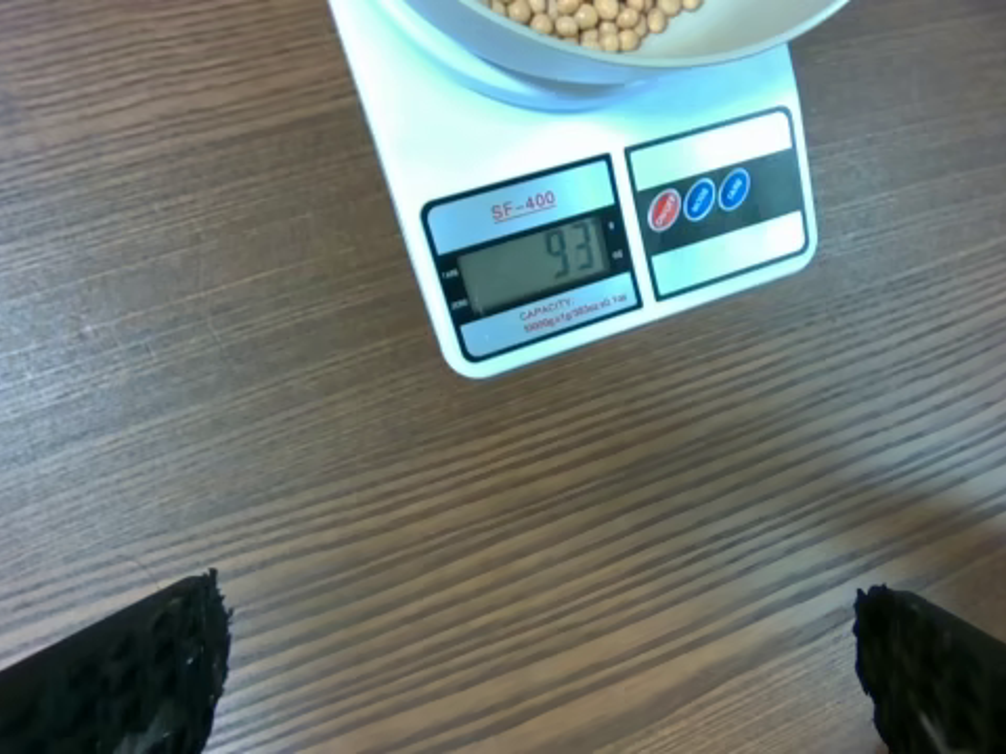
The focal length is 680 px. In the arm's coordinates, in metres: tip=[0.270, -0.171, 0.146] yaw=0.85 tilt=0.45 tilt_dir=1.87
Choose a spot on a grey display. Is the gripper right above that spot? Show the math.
Grey display: at (554, 258)
Spot straight below the gripper: (448, 436)
Offset right in the image ≈ 0.035 m
Offset up in the image ≈ 0.064 m
Image right, in the arm's axes = (cos(yaw), sin(yaw)) = (cos(0.85), sin(0.85)) = (0.660, 0.751)
Image up, in the arm's axes = (-sin(yaw), cos(yaw)) = (-0.751, 0.660)
Move = offset right * image right + offset up * image up = 0.035 * (0.660, 0.751) + 0.064 * (-0.751, 0.660) = (-0.025, 0.069) m
Target = tip + move = (0.270, -0.171) + (-0.025, 0.069) = (0.245, -0.102) m
Length of the move = sqrt((-0.025)^2 + 0.069^2) = 0.073 m
Lined up (within 0.02 m)? 0.073 >= 0.02, so no
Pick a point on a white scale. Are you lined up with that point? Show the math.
White scale: at (602, 216)
Spot straight below the gripper: (448, 436)
Offset right in the image ≈ 0.051 m
Offset up in the image ≈ 0.078 m
Image right, in the arm's axes = (cos(yaw), sin(yaw)) = (cos(0.85), sin(0.85)) = (0.660, 0.751)
Image up, in the arm's axes = (-sin(yaw), cos(yaw)) = (-0.751, 0.660)
Move = offset right * image right + offset up * image up = 0.051 * (0.660, 0.751) + 0.078 * (-0.751, 0.660) = (-0.025, 0.090) m
Target = tip + move = (0.270, -0.171) + (-0.025, 0.090) = (0.245, -0.081) m
Length of the move = sqrt((-0.025)^2 + 0.090^2) = 0.093 m
Lined up (within 0.02 m)? 0.093 >= 0.02, so no
